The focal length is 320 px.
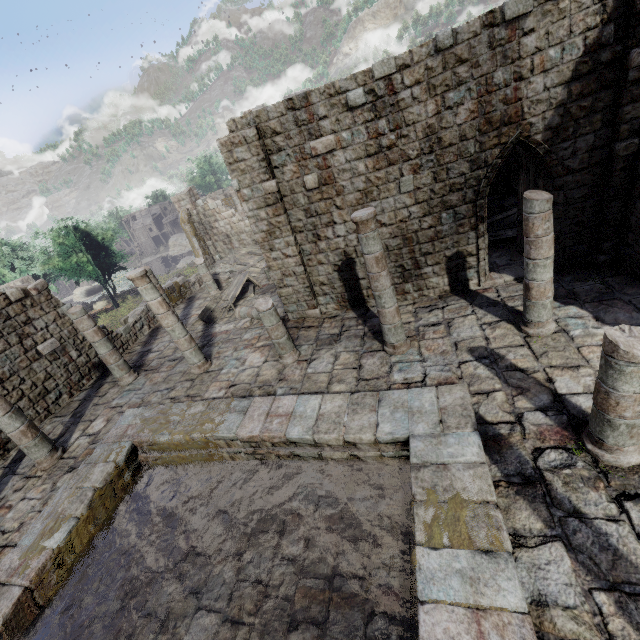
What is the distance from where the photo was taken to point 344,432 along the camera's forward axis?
6.79 metres

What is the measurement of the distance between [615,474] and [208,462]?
8.02 m

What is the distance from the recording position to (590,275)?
9.08m

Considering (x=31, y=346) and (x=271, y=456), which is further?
(x=31, y=346)

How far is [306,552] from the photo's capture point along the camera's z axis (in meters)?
5.57

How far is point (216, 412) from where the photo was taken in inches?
338

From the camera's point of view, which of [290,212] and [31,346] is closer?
[290,212]

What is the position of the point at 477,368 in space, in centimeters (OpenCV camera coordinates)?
(371, 114, 753)

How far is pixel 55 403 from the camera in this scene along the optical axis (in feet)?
40.3

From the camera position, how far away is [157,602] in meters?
5.64

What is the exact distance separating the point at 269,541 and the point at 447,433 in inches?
152

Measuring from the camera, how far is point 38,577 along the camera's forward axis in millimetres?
6430

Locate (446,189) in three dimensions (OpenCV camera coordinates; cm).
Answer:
(367, -379, 928)

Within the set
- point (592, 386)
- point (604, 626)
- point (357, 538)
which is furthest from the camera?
point (592, 386)

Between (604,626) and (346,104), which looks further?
(346,104)

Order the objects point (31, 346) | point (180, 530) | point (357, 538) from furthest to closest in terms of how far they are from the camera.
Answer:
1. point (31, 346)
2. point (180, 530)
3. point (357, 538)

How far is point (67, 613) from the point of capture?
239 inches

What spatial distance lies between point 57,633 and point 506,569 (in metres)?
7.79

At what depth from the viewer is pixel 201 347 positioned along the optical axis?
13.2 m

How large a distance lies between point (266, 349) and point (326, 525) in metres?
6.43

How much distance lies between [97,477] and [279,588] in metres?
5.65

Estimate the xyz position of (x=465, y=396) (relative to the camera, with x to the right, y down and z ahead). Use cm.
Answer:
(298, 157, 656)

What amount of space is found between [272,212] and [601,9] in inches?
349
